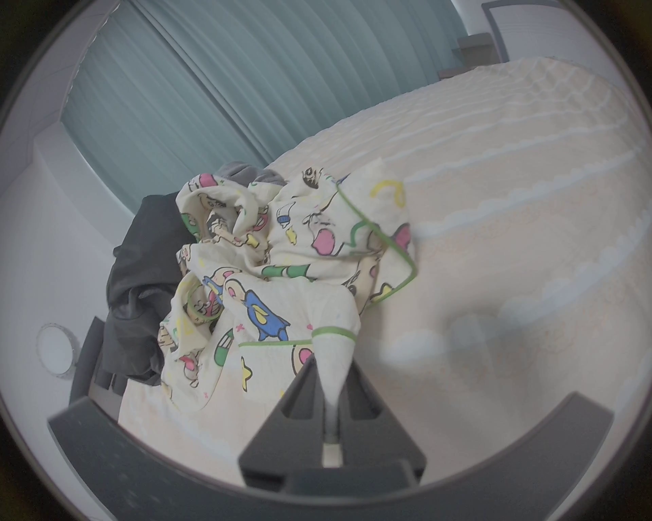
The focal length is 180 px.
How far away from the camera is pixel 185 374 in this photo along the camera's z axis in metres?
0.137

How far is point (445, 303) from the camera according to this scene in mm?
82

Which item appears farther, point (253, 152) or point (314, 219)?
point (253, 152)

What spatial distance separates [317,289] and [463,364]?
0.082 metres

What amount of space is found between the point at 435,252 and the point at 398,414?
9.5 cm

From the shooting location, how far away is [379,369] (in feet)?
0.263

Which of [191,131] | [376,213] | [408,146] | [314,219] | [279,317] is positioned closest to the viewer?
[376,213]

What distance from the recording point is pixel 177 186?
3.922 ft

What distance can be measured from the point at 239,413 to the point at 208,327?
0.298 feet

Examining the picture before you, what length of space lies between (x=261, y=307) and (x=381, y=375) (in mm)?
78

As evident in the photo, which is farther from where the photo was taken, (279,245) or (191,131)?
(191,131)

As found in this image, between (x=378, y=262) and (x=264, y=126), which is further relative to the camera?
(x=264, y=126)

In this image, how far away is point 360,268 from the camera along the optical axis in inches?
4.11

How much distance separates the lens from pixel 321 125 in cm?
98.7

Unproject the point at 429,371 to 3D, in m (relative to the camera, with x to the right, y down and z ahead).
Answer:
(0.049, 0.052, 0.067)

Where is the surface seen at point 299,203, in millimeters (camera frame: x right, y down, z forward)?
(-30, -66, 197)

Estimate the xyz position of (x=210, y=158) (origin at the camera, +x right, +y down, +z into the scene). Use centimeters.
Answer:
(-88.0, -77.8, 107.4)

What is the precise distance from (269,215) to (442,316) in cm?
21.5

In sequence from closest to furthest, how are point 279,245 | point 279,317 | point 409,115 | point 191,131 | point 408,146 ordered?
1. point 279,317
2. point 279,245
3. point 408,146
4. point 409,115
5. point 191,131

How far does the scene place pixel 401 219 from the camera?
7.9 centimetres

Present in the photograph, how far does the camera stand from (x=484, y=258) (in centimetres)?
8.2

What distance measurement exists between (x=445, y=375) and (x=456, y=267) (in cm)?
6.1

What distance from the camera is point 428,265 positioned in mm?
101
